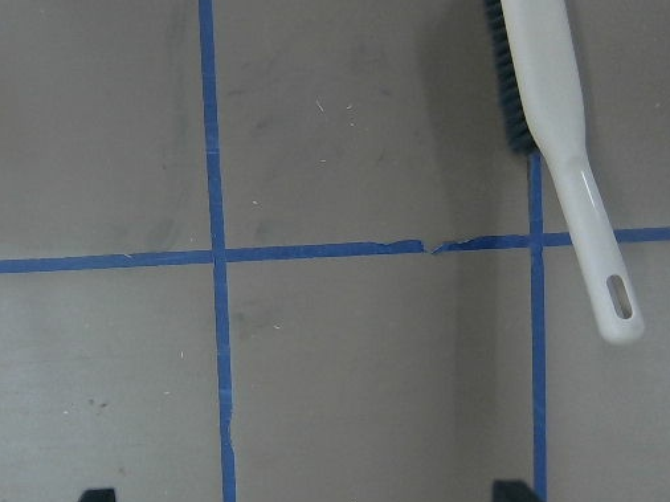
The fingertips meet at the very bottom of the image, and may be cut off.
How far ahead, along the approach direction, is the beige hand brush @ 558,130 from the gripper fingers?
Close to 25.4 centimeters.
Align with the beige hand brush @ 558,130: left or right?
Should be right.
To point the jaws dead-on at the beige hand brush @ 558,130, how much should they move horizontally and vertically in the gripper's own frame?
Shift 18.3 centimeters right and 12.8 centimeters up.
